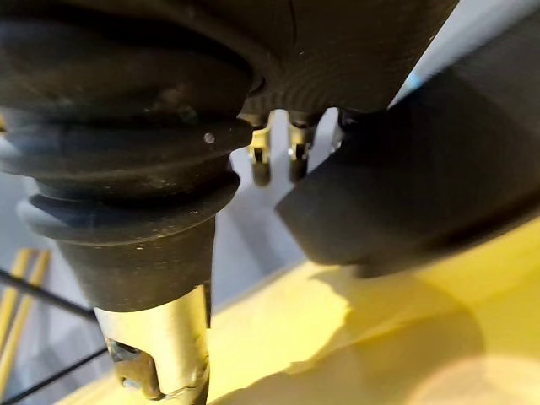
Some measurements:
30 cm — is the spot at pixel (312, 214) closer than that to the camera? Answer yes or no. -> Yes.
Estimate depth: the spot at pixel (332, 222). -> 13.9 cm.
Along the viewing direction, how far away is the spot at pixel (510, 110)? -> That's 7.4 cm.
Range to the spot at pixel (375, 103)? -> Approximately 10.3 cm.
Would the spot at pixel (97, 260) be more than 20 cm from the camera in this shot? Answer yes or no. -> No.
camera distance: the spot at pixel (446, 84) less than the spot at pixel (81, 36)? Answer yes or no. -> No.
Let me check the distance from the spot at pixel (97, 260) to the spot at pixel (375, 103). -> Estimated: 11.3 cm.
